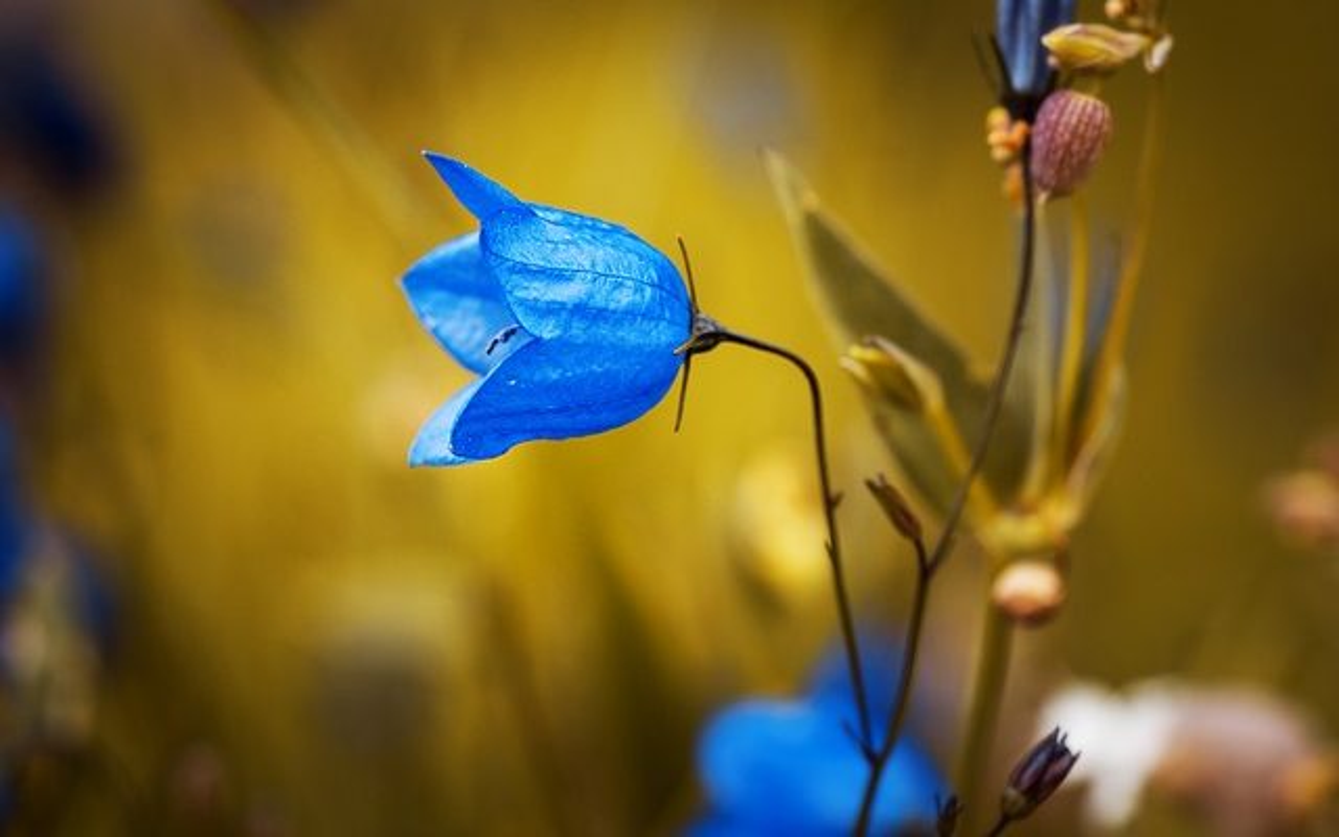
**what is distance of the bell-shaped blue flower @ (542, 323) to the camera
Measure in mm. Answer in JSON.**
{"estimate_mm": 158}

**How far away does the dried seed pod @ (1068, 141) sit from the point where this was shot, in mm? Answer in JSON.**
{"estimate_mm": 161}

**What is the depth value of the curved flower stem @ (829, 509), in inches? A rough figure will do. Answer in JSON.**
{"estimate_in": 6}

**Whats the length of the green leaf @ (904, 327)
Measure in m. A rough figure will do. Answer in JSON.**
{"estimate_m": 0.03}

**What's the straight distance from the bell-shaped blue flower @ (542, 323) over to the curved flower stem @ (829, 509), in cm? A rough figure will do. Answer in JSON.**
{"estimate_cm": 2}

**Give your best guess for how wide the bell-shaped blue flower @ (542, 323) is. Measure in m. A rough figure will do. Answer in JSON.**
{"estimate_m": 0.02}

